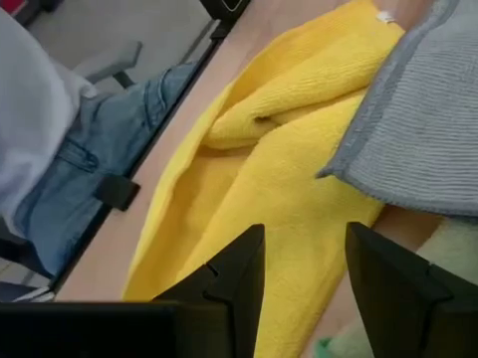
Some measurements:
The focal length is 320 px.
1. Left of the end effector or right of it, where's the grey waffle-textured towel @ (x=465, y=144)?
From what I can see, right.
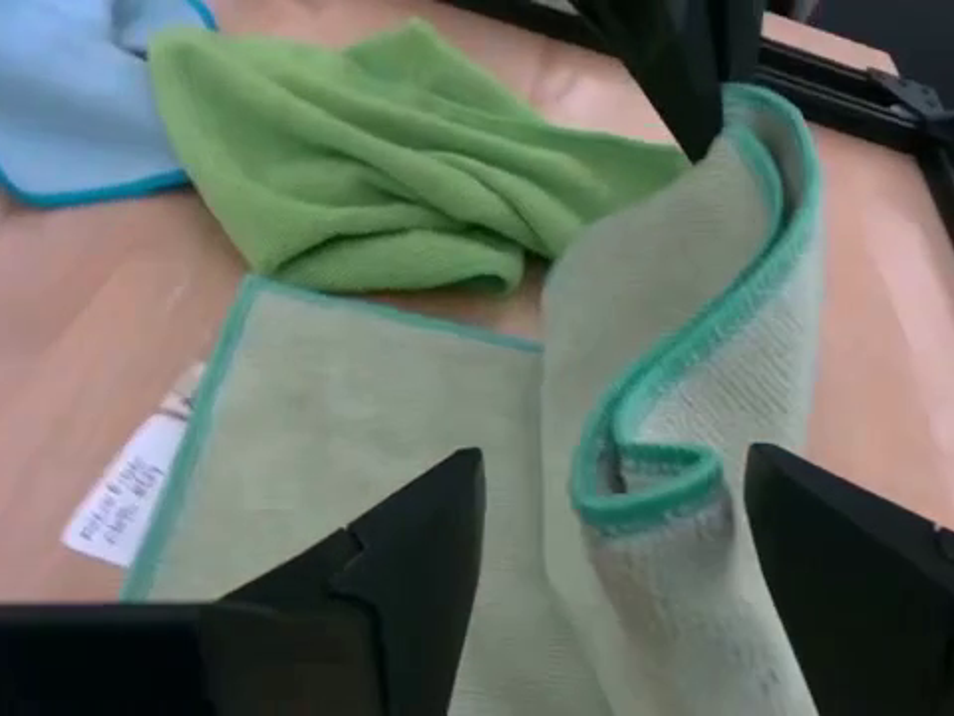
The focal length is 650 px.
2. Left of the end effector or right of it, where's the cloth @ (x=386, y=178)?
From what I can see, left.
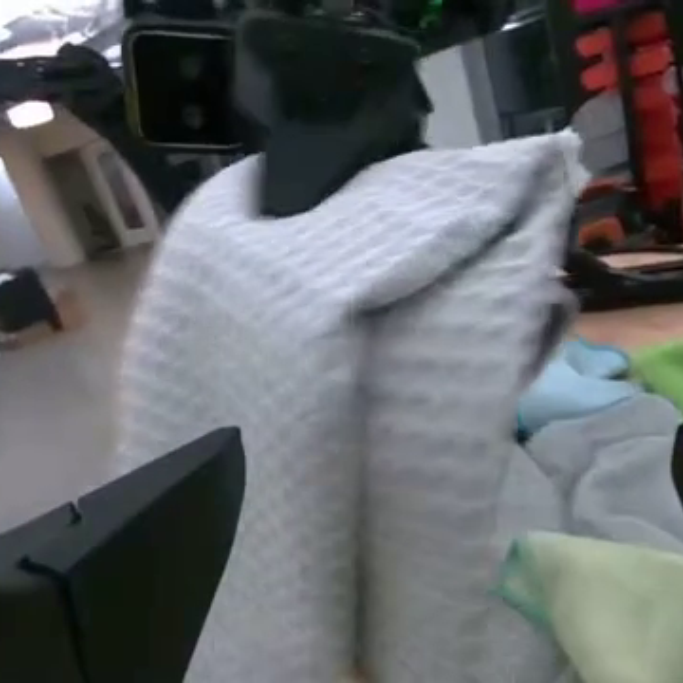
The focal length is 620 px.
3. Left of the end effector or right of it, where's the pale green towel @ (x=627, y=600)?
From what I can see, right.
